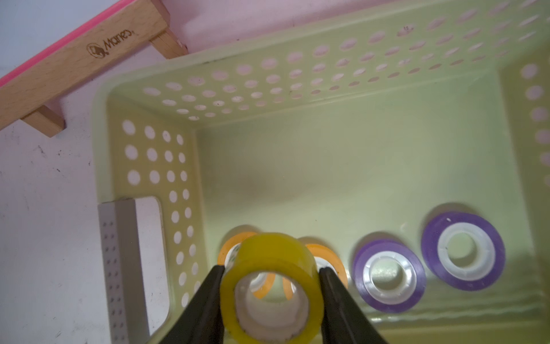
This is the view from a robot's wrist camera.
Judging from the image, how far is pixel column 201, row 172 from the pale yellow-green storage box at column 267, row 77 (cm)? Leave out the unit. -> 10.7
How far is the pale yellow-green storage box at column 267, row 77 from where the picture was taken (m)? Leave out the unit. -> 0.124
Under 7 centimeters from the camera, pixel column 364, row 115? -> no
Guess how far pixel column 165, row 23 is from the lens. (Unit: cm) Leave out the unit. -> 14.3
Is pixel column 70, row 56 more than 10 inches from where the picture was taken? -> no
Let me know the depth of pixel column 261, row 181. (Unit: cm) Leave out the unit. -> 17.7
